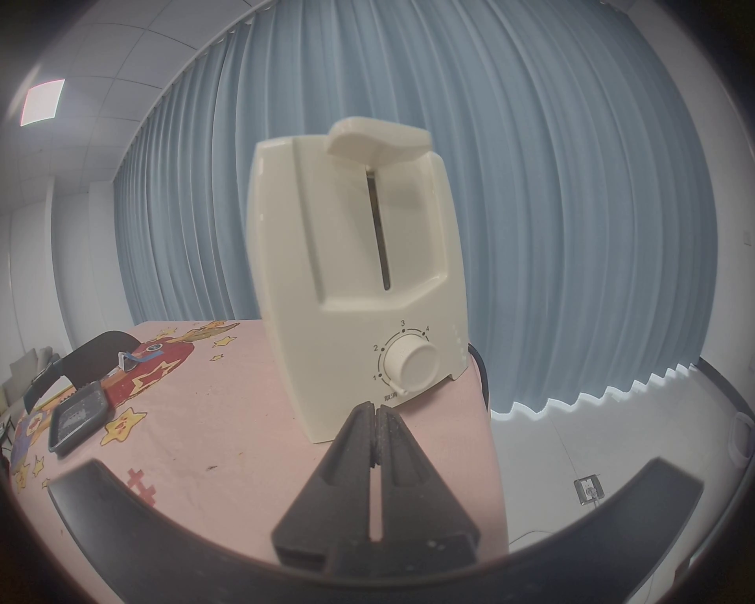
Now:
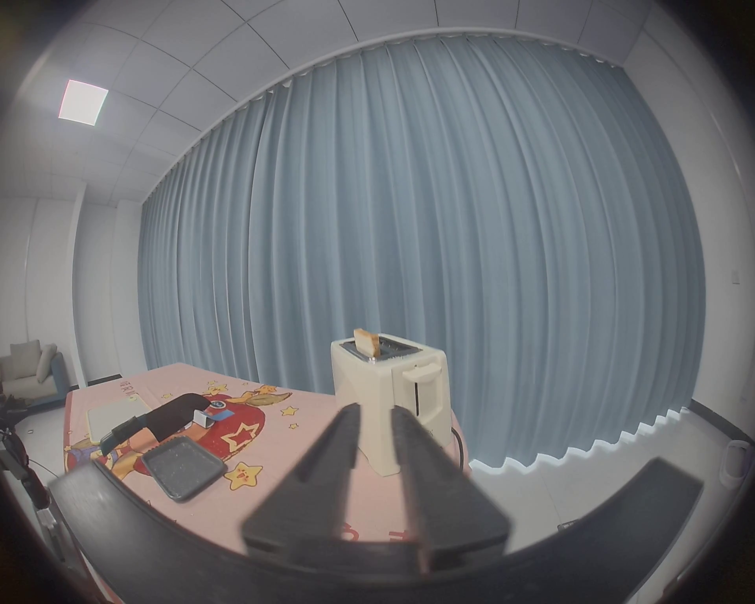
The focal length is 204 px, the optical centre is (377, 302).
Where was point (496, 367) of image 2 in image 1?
[503, 294]
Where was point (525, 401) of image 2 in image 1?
[537, 337]
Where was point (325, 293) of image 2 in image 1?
hidden
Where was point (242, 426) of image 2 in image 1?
[161, 365]
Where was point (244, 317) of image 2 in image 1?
[215, 264]
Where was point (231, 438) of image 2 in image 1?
[141, 379]
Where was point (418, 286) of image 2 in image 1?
hidden
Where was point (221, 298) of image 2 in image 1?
[193, 250]
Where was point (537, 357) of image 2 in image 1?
[551, 284]
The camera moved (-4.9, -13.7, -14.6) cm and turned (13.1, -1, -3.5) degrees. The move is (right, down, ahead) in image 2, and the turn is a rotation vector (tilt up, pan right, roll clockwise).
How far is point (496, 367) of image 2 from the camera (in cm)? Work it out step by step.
Same point in image 1: (503, 294)
Lens distortion: too large to triangulate
Depth ≈ 84.2 cm
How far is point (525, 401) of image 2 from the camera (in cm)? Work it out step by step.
Same point in image 1: (537, 337)
Lens distortion: too large to triangulate
Depth ≈ 80.9 cm
